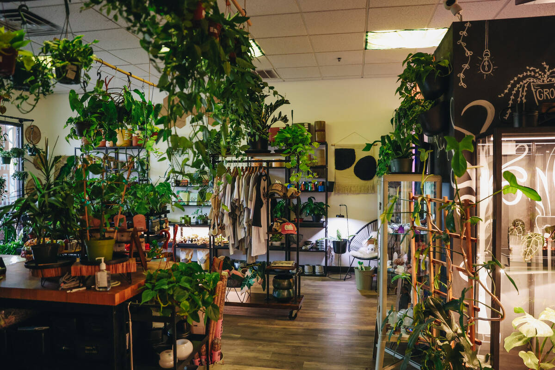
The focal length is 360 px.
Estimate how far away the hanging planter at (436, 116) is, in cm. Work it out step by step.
Edge pixels: (436, 99), (436, 135)
Physical span ≈ 25.5 cm
Apparent span = 135 − 99 = 36 px
Depth = focal length × physical span / apparent span = 360 × 25.5 / 36 = 255.0 cm
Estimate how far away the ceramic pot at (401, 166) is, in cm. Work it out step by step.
Edge pixels: (390, 165), (412, 165)
Physical span ≈ 17.4 cm
Apparent span = 412 − 390 = 22 px
Depth = focal length × physical span / apparent span = 360 × 17.4 / 22 = 284.7 cm
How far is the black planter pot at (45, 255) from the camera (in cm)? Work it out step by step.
Edge pixels: (31, 247), (59, 247)
Physical span ≈ 16.7 cm
Apparent span = 59 − 31 = 28 px
Depth = focal length × physical span / apparent span = 360 × 16.7 / 28 = 214.7 cm
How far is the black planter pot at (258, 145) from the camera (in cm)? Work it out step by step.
Edge pixels: (247, 143), (268, 143)
Physical span ≈ 23.3 cm
Apparent span = 268 − 247 = 21 px
Depth = focal length × physical span / apparent span = 360 × 23.3 / 21 = 399.4 cm
